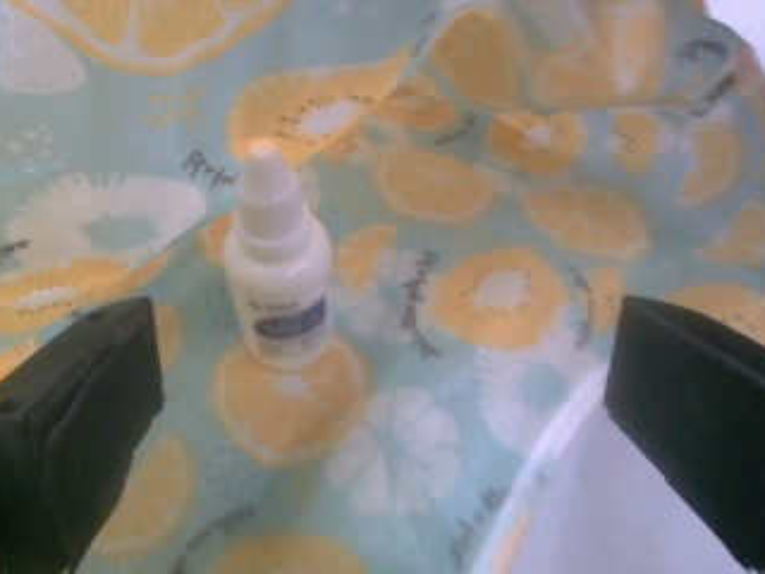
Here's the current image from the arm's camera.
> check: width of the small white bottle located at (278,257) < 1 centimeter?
no
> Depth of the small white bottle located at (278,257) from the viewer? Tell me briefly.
The camera is 13.7 centimeters from the small white bottle located at (278,257).
